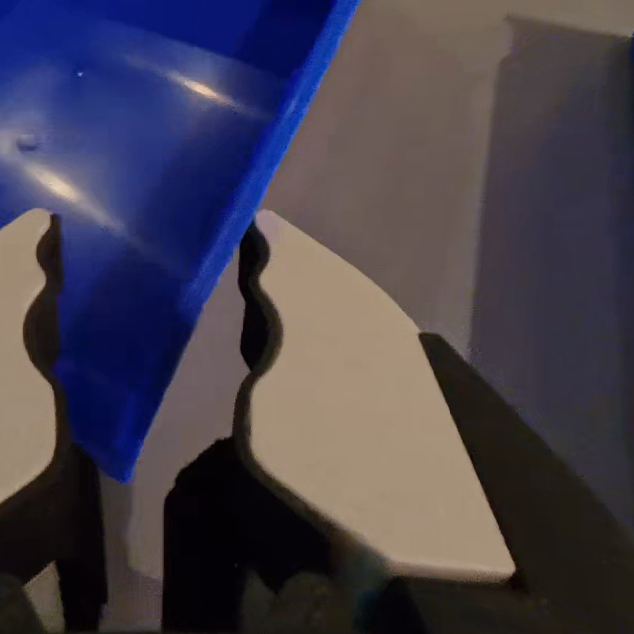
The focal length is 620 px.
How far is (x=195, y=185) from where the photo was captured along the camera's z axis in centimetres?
23.4

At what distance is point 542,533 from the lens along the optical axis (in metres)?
0.077

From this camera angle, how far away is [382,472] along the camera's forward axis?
0.259 ft

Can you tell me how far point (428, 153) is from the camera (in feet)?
0.888

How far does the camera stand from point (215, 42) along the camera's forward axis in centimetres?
27.3

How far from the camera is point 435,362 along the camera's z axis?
0.316ft

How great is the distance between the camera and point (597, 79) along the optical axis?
314mm
